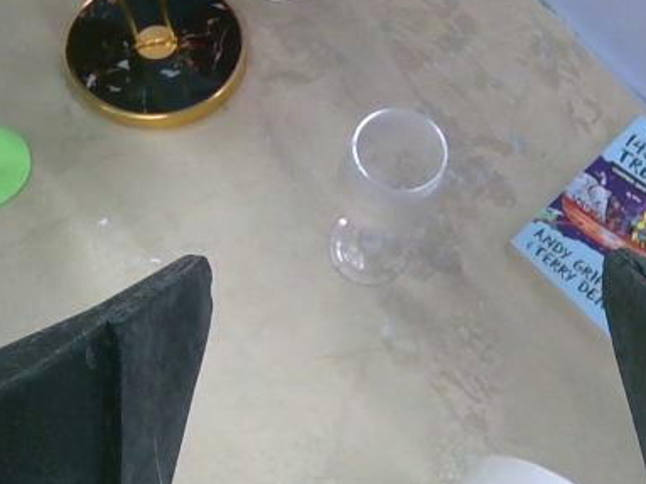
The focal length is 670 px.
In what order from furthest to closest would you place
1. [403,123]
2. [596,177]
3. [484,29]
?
[484,29], [596,177], [403,123]

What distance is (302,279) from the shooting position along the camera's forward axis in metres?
0.554

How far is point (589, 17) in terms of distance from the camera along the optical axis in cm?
63.7

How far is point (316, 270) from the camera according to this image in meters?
0.556

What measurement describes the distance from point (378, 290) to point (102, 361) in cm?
45.5

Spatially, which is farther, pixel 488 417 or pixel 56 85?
pixel 56 85

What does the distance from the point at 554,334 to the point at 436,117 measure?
22.4cm

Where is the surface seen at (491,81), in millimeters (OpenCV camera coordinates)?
(165, -157, 626)

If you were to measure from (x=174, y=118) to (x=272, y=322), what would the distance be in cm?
19.7

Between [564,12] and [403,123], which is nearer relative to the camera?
[403,123]

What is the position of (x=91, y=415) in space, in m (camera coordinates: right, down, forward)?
(-0.033, 0.025, 0.101)

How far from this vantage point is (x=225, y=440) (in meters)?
0.511

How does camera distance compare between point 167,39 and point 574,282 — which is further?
point 167,39

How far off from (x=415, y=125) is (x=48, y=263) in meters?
0.322

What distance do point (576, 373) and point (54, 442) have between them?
508 mm

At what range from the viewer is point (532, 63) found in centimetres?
63.4

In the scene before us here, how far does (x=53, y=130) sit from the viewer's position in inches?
23.31

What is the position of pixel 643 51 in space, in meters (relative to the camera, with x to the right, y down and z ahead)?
(0.315, -0.187, 0.605)

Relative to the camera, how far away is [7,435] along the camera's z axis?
0.269 feet

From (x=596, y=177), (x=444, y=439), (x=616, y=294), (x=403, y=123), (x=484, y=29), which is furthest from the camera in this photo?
(x=484, y=29)

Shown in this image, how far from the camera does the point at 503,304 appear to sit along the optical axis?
55.0 centimetres

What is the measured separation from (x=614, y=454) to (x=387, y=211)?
283mm

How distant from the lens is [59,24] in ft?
2.064
